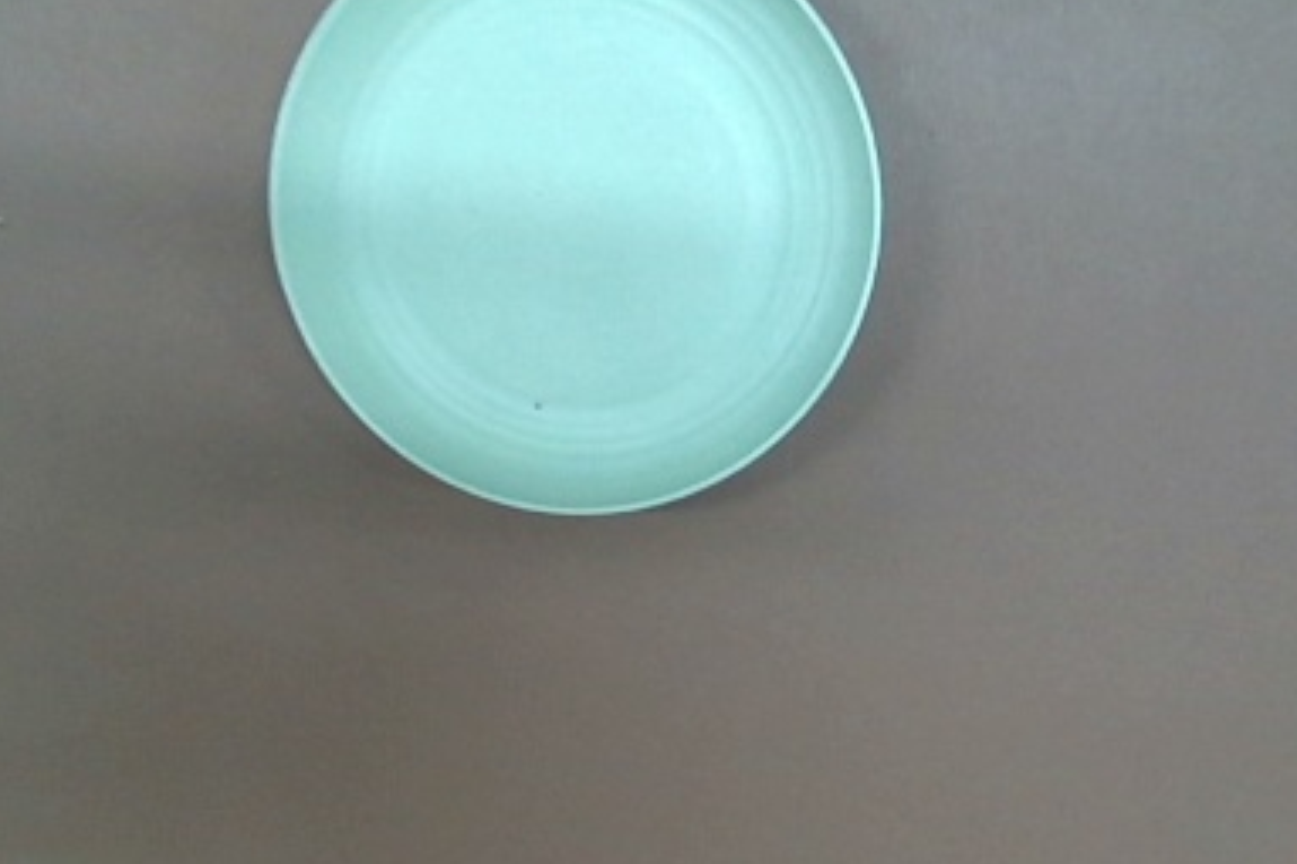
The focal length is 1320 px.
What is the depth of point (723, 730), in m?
0.558
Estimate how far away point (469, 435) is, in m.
0.515
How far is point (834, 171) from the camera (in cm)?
48.1
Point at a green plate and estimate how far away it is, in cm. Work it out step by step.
Pixel: (577, 191)
Endpoints: (269, 201), (882, 201)
Size in pixels = 882 − 269 = 613 px
Physical size ≈ 22.8 cm
Distance = focal length × physical size / size in pixels = 1320 × 22.8 / 613 = 49.1 cm
